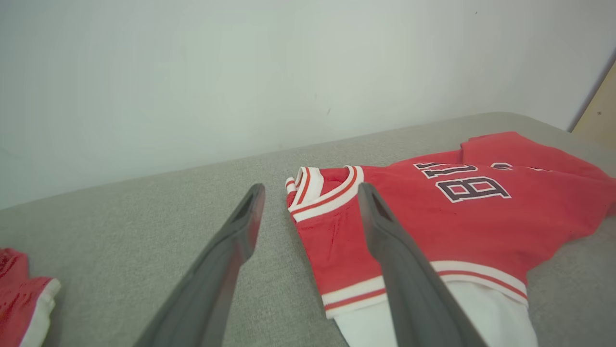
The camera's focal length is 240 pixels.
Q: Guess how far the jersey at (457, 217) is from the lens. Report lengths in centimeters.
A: Close to 21.1 cm.
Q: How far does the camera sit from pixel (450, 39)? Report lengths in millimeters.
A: Estimated at 548 mm.
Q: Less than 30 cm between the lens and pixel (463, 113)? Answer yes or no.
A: no
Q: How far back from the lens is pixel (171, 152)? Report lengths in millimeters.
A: About 460 mm from the camera.
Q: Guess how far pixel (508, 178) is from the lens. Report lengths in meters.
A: Maybe 0.237 m.
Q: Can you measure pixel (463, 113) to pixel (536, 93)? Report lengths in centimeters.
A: Looks like 35.1 cm.
